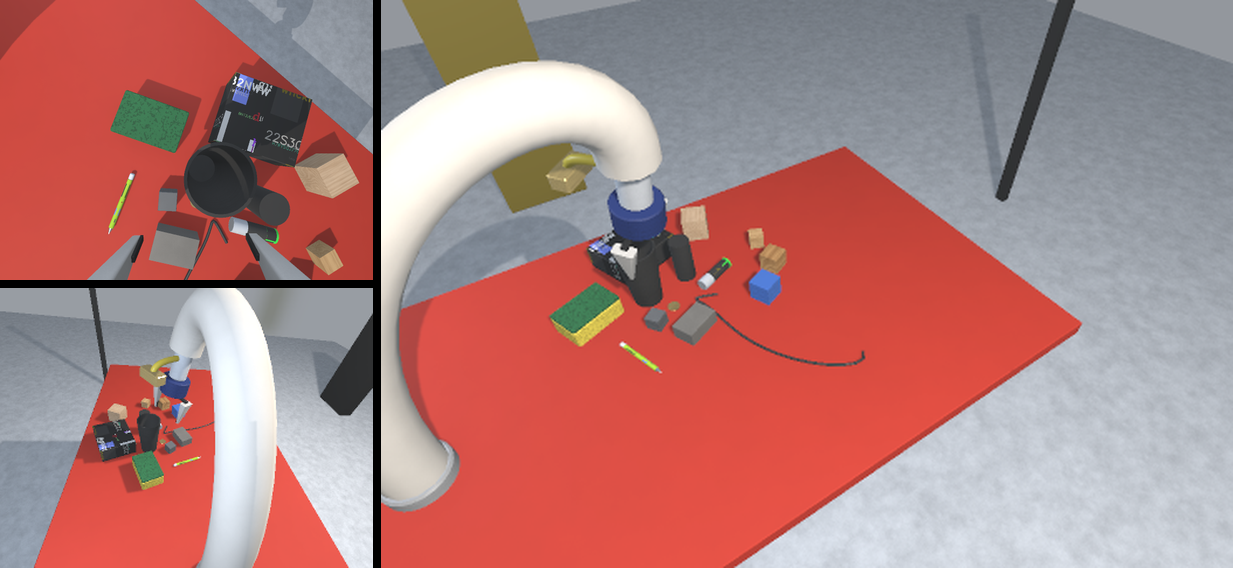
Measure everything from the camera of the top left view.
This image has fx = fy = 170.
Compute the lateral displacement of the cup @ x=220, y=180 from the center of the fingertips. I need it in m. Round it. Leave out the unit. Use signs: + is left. -0.04
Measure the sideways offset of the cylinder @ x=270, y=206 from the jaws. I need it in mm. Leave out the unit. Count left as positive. -86
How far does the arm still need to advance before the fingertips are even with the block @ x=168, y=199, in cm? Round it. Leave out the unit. 10
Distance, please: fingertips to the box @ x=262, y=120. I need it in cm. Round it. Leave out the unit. 17
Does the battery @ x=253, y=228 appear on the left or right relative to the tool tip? right
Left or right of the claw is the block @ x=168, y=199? left
